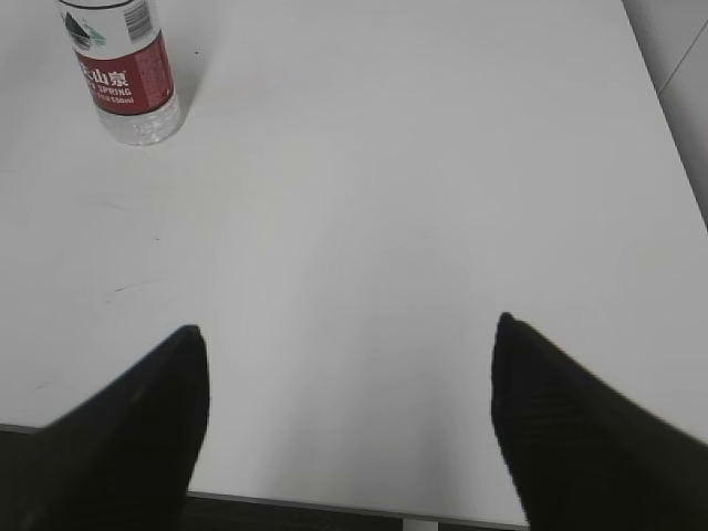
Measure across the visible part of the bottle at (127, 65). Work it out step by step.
True size ≈ 6.0 cm
Edges: (84, 76), (166, 57)
Apparent size = sqrt((166 - 84)^2 + (76 - 57)^2) = 84 px
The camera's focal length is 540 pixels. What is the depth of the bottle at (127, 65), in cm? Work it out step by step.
Depth = focal length * true size / apparent size = 540 * 6.0 / 84 = 38.6 cm
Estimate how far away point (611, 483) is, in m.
0.073
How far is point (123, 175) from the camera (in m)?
0.434
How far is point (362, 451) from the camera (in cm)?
32.0
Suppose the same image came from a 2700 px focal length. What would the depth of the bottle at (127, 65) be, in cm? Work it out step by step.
Depth = focal length * true size / apparent size = 2700 * 6.0 / 84 = 192.9 cm
